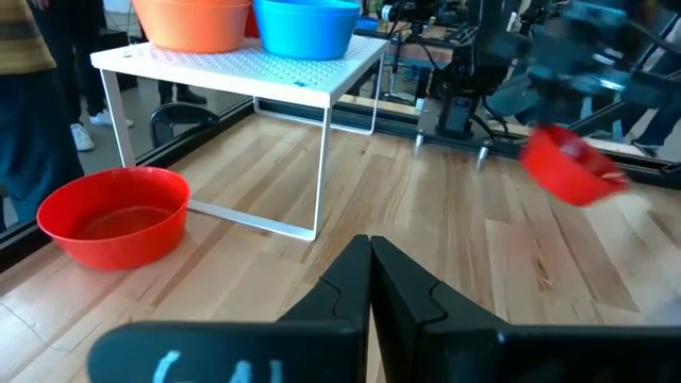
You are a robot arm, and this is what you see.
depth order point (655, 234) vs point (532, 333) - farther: Point (655, 234).
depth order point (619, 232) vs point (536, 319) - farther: Point (619, 232).
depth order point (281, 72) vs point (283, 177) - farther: Point (283, 177).
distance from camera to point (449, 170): 52.9 centimeters.
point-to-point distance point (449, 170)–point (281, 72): 31.2 centimeters.
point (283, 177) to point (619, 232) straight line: 43.7 centimeters.
